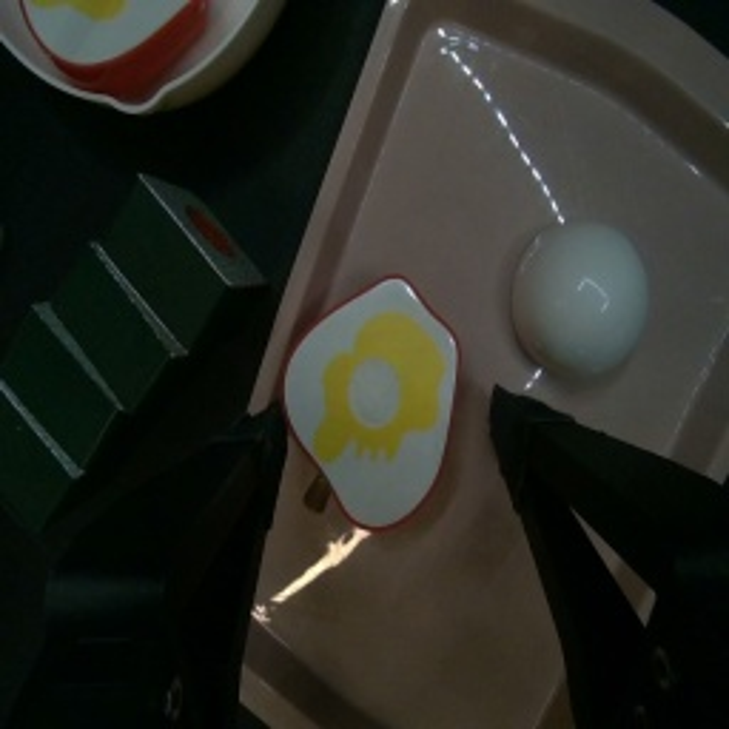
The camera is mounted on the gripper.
1. What's the depth to pixel (636,146)?
(A) 24 cm
(B) 15 cm
(B) 15 cm
2. From where this photo was taken, how far away is pixel (252,226)?
(A) 17 cm
(B) 37 cm
(A) 17 cm
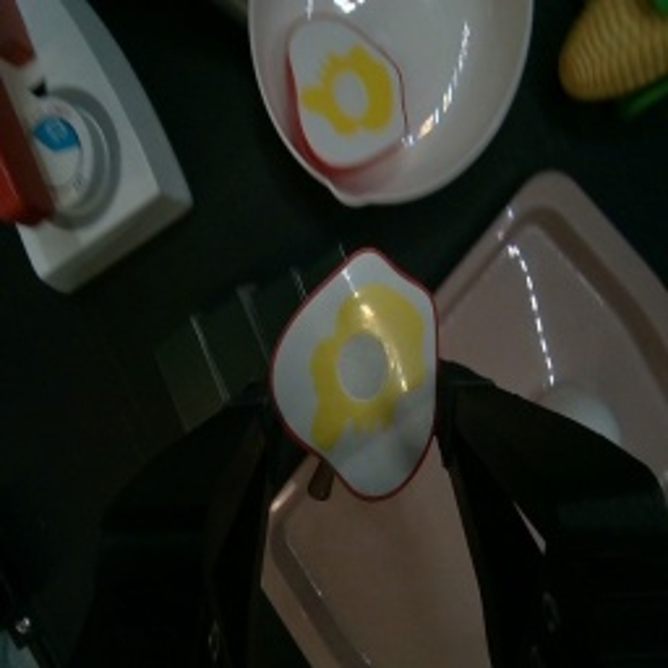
3. What's the depth to pixel (142,447)?
(A) 10 cm
(B) 21 cm
(C) 45 cm
(B) 21 cm
4. From where this photo was taken, how far away is pixel (314,241)?
(A) 9 cm
(B) 20 cm
(B) 20 cm
